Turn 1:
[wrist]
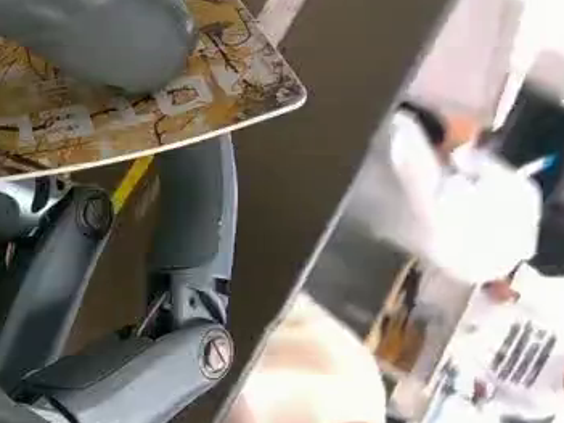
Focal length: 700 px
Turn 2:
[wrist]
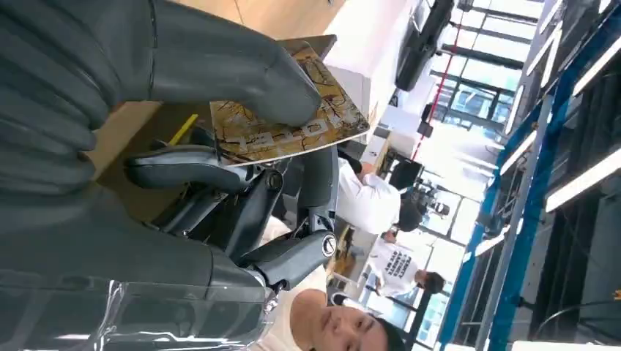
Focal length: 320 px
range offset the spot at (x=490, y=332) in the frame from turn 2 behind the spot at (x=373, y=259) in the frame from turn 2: 0.49m.
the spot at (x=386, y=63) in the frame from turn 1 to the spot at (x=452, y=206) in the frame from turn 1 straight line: 1.81m.
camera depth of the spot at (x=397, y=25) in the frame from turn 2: 0.62m.
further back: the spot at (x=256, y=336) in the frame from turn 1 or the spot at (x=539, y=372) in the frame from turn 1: The spot at (x=539, y=372) in the frame from turn 1.
